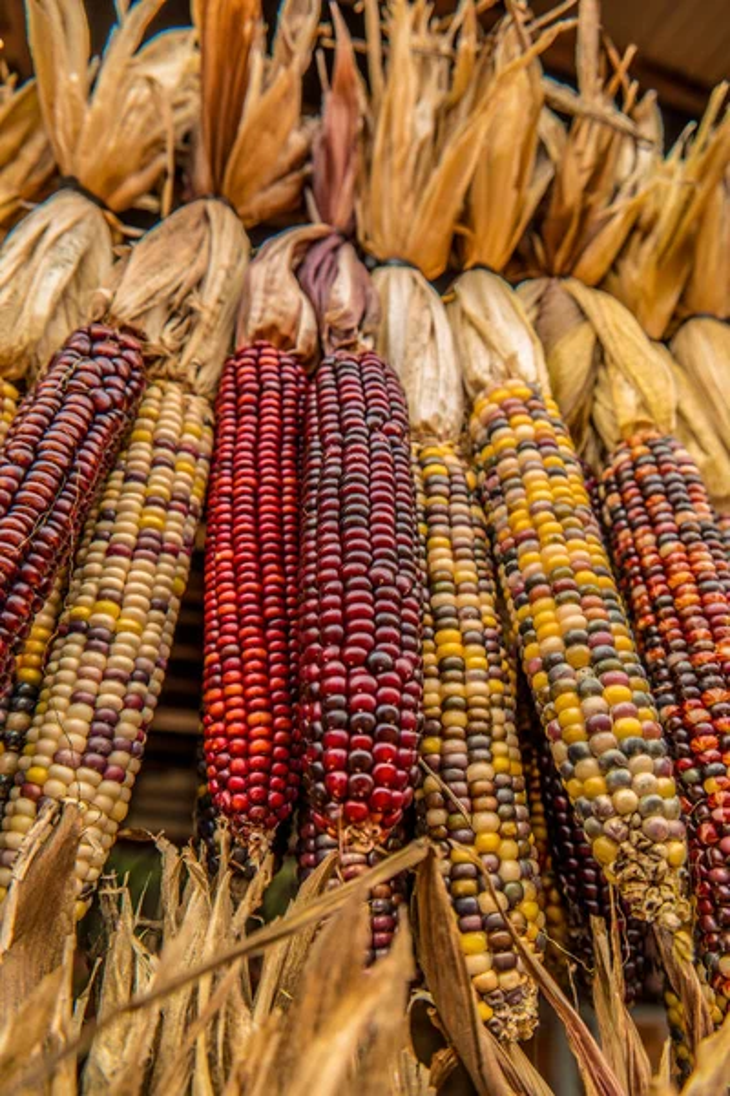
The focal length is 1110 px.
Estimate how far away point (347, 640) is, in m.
0.317
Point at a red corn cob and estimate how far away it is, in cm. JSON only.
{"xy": [254, 592], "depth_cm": 35.0}
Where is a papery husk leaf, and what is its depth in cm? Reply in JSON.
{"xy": [508, 158], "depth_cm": 47.4}
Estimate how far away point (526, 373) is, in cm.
41.9
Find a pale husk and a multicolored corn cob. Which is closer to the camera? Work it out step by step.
Pale husk: at (183, 293), depth ≈ 42.1 cm
Multicolored corn cob: at (475, 744), depth ≈ 32.9 cm
Compare the depths: 32.9 < 42.1
Closer to the camera: multicolored corn cob
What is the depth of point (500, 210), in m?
0.479
